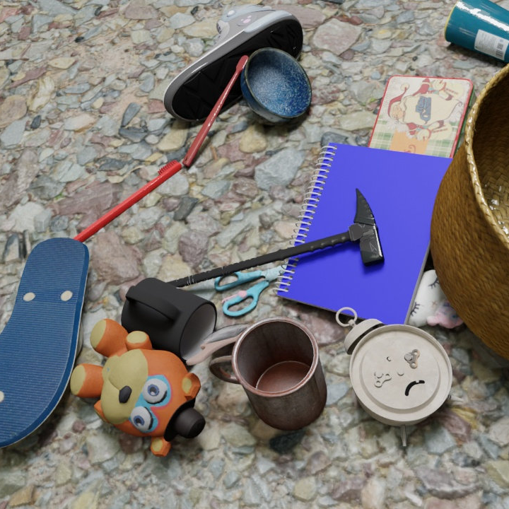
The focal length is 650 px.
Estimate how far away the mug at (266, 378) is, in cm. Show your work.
Edges: (241, 333), (322, 411)
True span across the view ~ 12.1 cm
Apparent span = sqrt((322 - 241)**2 + (411 - 333)**2) = 112 px
Depth = focal length * true span / apparent span = 650 * 12.1 / 112 = 70.2 cm
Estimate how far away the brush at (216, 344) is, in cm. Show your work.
Edges: (185, 363), (248, 324)
True span across the view ~ 8.3 cm
Apparent span = sqrt((248 - 185)**2 + (363 - 324)**2) = 74 px
Depth = focal length * true span / apparent span = 650 * 8.3 / 74 = 72.9 cm
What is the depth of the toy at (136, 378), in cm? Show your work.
Edges: (90, 344), (204, 419)
True span across the view ~ 15.4 cm
Apparent span = sqrt((204 - 90)**2 + (419 - 344)**2) = 136 px
Depth = focal length * true span / apparent span = 650 * 15.4 / 136 = 73.6 cm
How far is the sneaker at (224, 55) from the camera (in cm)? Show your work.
Edges: (164, 107), (296, 17)
True span across the view ~ 25.9 cm
Apparent span = sqrt((296 - 164)**2 + (107 - 17)**2) = 160 px
Depth = focal length * true span / apparent span = 650 * 25.9 / 160 = 105.2 cm
